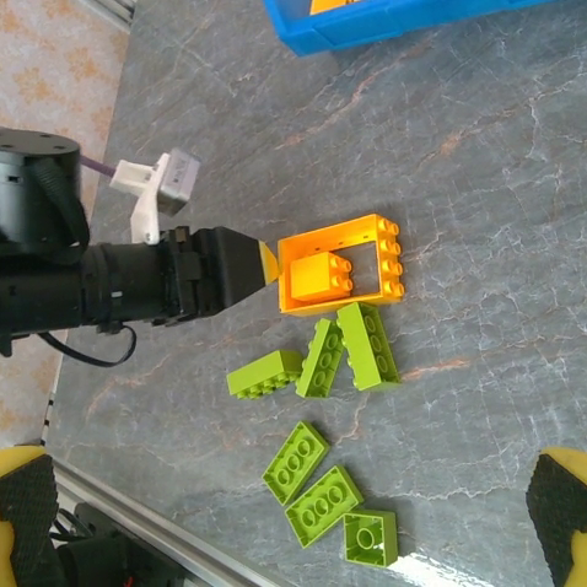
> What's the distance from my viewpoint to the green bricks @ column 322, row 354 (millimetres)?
approx. 381 millimetres
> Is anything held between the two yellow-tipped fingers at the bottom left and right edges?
No, they're holding nothing.
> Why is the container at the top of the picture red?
It's blue, not red.
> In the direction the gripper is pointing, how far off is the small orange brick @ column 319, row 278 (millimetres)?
approx. 281 millimetres
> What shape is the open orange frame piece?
Rectangular
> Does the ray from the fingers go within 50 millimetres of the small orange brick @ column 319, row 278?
no
